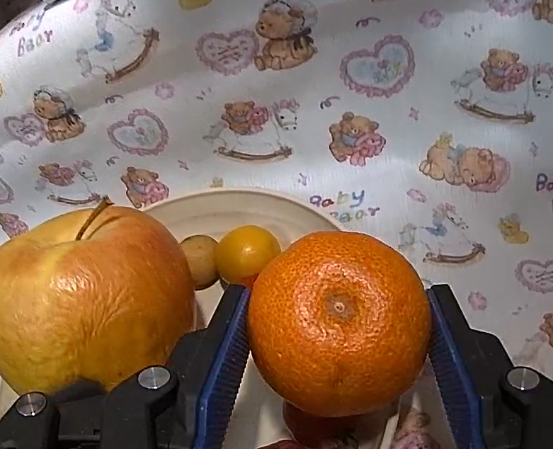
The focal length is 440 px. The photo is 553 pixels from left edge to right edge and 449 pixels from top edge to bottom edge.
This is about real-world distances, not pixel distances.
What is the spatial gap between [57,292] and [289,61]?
13.9 cm

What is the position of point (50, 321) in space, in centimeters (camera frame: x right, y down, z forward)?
(-6.8, 3.0, 11.6)

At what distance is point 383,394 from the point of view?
0.326 ft

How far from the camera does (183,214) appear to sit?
0.23 metres

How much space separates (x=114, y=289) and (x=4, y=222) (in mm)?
235

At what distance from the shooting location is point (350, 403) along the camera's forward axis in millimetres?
100

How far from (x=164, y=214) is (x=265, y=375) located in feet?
0.46

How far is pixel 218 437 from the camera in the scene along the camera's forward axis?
8.0 cm

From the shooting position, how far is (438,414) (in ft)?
0.44

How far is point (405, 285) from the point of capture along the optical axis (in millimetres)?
104

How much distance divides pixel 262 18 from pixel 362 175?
0.10 m

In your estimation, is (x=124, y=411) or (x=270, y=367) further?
(x=270, y=367)

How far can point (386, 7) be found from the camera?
164 mm

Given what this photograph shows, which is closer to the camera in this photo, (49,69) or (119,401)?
(119,401)

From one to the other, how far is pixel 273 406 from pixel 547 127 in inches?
7.28

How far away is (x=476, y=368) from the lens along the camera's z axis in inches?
3.10

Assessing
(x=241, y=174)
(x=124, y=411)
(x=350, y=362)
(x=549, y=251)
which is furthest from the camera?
(x=241, y=174)

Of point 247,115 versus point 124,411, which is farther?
point 247,115

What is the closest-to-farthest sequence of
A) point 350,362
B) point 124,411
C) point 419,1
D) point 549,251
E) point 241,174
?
point 124,411, point 350,362, point 419,1, point 549,251, point 241,174

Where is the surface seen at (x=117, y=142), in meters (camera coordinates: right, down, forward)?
(-0.091, -0.044, 0.232)

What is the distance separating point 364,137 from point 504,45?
0.09 m

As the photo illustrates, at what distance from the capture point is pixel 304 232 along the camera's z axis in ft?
0.62

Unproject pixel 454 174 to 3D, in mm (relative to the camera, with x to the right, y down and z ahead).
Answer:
(95, -26, 218)
